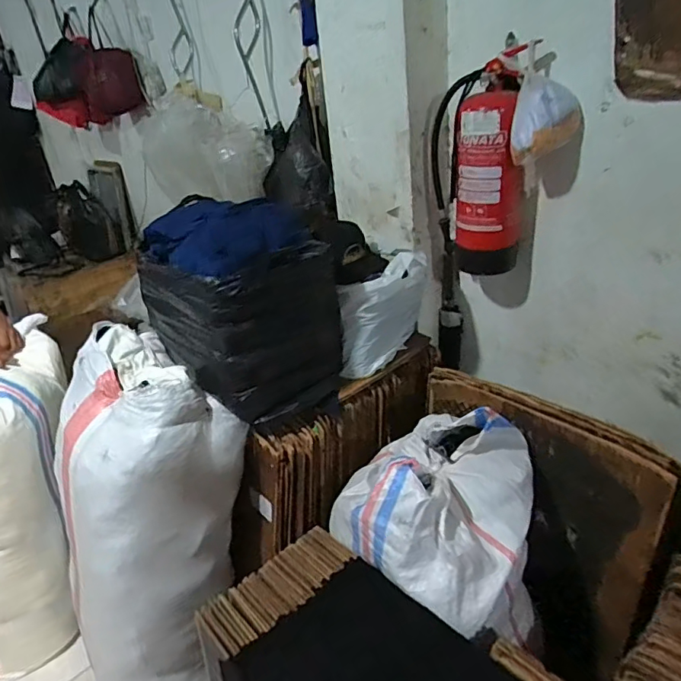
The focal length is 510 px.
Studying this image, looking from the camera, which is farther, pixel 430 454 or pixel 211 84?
pixel 211 84

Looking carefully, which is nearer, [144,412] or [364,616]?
[364,616]

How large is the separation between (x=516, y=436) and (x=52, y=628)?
1.503 m

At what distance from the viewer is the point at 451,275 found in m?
1.629

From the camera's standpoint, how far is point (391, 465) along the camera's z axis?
1.059 m

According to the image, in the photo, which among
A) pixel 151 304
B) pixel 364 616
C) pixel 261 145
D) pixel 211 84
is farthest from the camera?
pixel 211 84

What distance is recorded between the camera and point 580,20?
3.855ft

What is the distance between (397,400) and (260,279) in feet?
1.889

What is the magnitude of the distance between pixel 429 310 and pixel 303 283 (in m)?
0.504

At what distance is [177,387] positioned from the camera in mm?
1126

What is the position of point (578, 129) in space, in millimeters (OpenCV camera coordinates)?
(566, -502, 1211)

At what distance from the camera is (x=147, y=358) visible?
138.4 cm

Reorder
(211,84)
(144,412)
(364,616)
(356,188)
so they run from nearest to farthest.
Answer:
(364,616) → (144,412) → (356,188) → (211,84)

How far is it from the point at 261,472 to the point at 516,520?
0.611 metres

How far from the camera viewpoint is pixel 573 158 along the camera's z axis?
48.80 inches

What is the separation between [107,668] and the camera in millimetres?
1384

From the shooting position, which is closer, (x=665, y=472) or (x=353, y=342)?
(x=665, y=472)

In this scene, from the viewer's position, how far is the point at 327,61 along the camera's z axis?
1.501 meters

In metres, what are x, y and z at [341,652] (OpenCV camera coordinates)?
(0.002, 0.584, 0.954)

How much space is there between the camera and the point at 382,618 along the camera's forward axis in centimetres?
100.3

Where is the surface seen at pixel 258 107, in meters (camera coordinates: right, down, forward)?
(-0.306, -0.870, 1.904)

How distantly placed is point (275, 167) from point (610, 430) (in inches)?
49.97

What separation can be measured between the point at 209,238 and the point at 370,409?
618 mm
